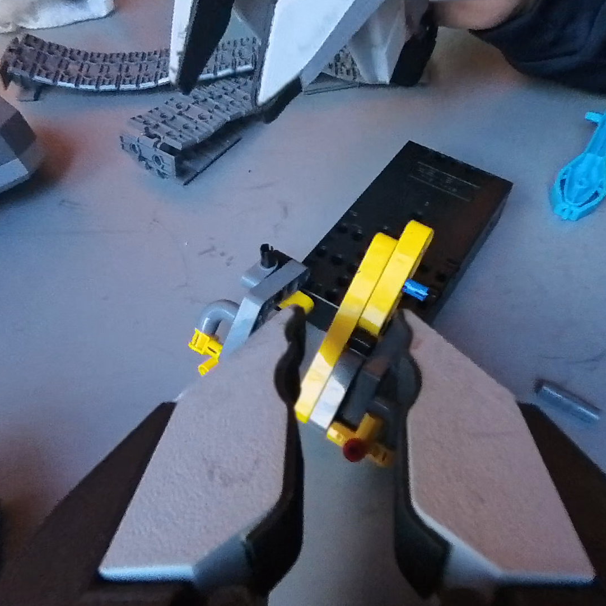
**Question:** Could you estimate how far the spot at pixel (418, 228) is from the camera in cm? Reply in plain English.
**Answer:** Along the camera's viewing axis, the spot at pixel (418, 228) is 14.7 cm out.

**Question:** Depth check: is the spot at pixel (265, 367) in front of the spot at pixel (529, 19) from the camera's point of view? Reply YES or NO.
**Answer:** YES

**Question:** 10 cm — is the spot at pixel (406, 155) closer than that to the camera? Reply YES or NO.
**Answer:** NO

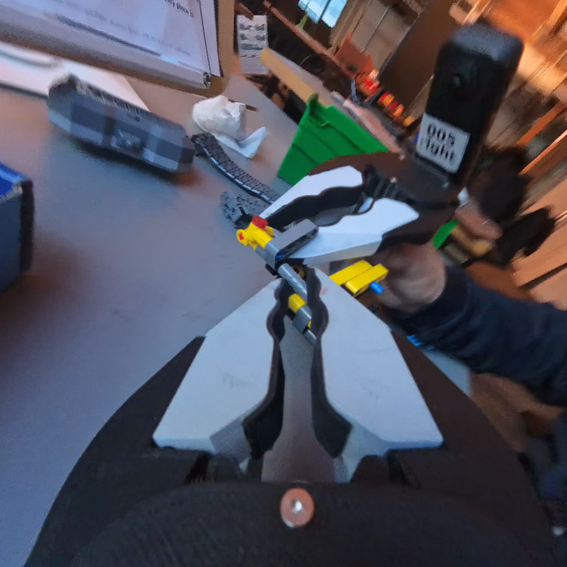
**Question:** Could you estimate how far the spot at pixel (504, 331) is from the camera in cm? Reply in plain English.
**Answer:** Along the camera's viewing axis, the spot at pixel (504, 331) is 30.8 cm out.

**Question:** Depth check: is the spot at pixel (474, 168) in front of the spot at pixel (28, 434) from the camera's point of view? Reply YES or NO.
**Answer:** NO

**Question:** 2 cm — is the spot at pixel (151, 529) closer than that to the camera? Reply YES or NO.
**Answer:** NO

